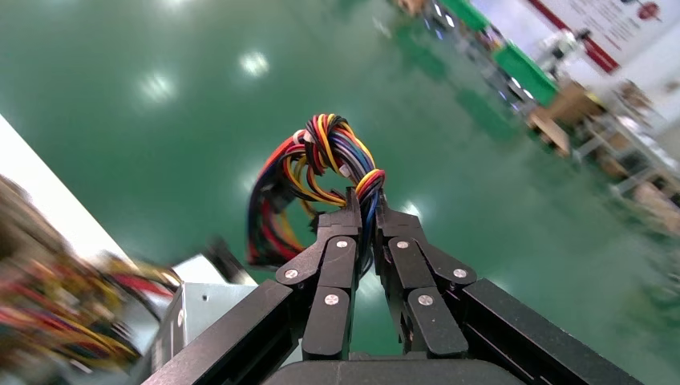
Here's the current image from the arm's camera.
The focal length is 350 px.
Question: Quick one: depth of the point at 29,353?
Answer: The depth of the point at 29,353 is 11.5 in.

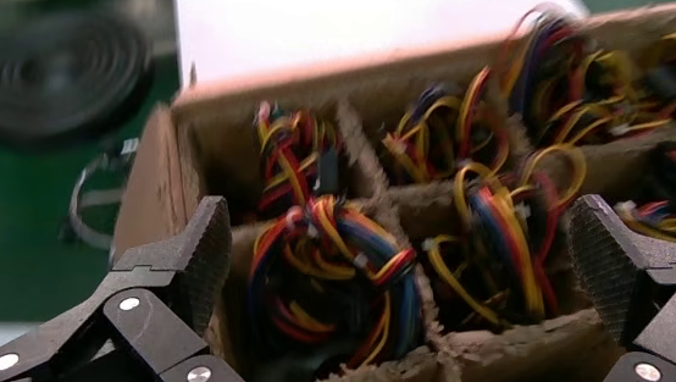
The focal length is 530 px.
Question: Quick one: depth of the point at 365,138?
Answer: The depth of the point at 365,138 is 12.4 in.

